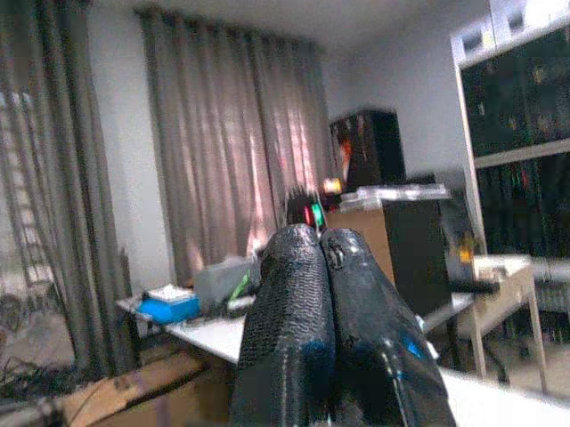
Q1. Distance of pixel column 186, row 320 from camera < 900 millimetres? Yes or no?
A1. no

Q2. Please report the distance between the lens and pixel column 125, row 383. Roughly is fine. Spell it out.
A2. one thousand two hundred twenty-eight millimetres

Q3. Pixel column 125, row 383 to pixel column 334, row 271, how far? Roughly is fine. Spell it out.
A3. one thousand four hundred five millimetres

Q4. Say the depth of pixel column 334, row 271. Roughly is fine. Spell it out.
A4. seventy-seven millimetres

Q5. Is the camera closer to pixel column 354, row 302 than to pixel column 520, row 277? Yes or no?
A5. yes

Q6. Is the camera closer to pixel column 305, row 294 than to pixel column 109, row 400? Yes or no?
A6. yes

